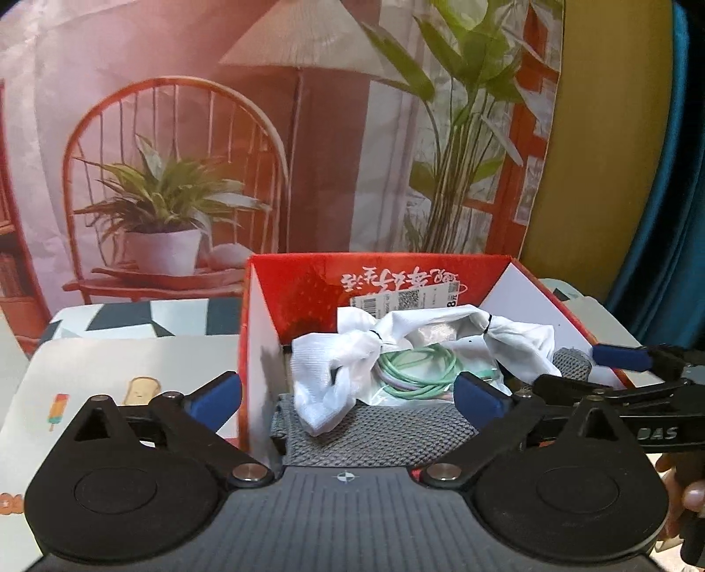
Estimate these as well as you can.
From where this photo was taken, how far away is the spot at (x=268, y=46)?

0.352 metres

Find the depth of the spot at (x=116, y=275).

0.490 metres

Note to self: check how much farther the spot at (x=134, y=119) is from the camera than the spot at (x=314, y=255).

0.050 metres

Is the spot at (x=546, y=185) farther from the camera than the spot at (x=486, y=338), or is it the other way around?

The spot at (x=546, y=185)

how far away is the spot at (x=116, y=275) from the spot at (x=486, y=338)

0.590 metres

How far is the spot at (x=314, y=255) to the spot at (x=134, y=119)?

0.368 metres

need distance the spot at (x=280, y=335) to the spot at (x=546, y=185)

0.611 metres

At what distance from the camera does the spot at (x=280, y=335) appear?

0.354 metres

